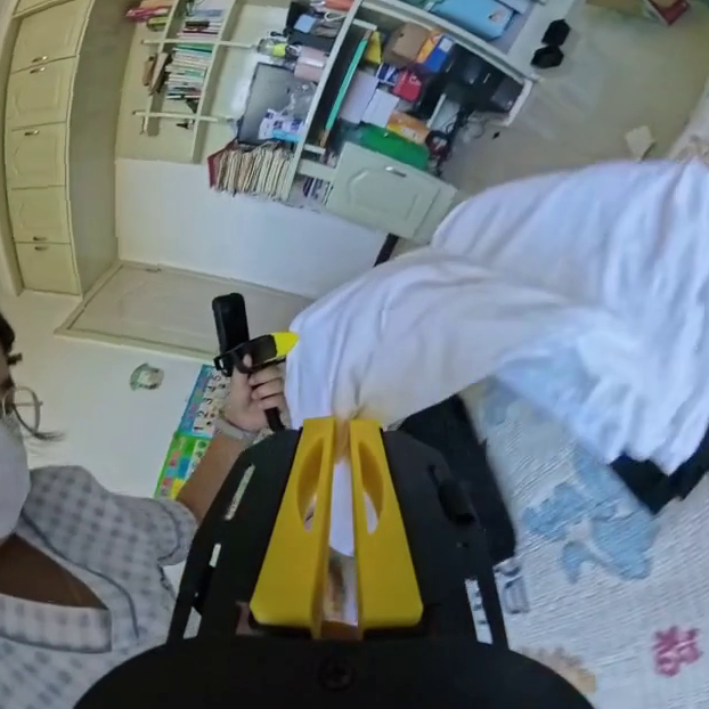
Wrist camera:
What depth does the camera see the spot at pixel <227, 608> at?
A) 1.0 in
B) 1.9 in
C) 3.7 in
B
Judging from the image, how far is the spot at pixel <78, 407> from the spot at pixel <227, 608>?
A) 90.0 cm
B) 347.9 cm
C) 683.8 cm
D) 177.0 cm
D
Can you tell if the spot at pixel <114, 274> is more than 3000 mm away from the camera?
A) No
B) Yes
A
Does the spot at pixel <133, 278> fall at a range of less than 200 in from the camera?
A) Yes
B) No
A
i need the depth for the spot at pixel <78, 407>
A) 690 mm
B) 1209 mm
B
